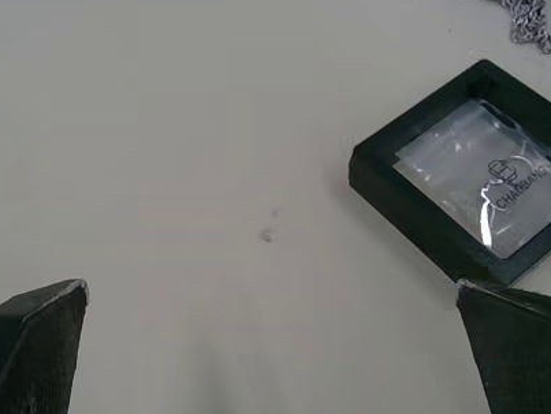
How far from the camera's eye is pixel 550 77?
0.772 feet

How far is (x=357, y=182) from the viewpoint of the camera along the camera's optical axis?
20.6 centimetres

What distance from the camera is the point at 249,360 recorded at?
0.179 meters

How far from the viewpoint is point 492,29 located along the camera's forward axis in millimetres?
252

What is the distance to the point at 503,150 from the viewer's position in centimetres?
21.2

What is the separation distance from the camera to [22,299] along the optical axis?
0.082 metres

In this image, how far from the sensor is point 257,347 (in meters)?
0.181

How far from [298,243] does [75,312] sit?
0.117 meters

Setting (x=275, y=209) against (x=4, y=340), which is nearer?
(x=4, y=340)

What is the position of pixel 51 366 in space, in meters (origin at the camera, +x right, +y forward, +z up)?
(-0.034, 0.076, -0.024)

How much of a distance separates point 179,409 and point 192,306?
0.036 metres

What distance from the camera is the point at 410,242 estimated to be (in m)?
0.198

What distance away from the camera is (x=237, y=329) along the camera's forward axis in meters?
0.184

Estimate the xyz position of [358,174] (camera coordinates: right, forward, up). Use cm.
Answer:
(3.0, 20.3, 1.2)

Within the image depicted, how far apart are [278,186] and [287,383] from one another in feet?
0.252

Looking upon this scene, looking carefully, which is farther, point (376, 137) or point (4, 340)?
point (376, 137)

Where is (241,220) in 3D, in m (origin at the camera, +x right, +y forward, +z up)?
(-0.014, 0.207, -0.006)

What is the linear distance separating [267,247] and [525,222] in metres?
0.091

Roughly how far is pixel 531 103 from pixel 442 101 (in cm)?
3.1
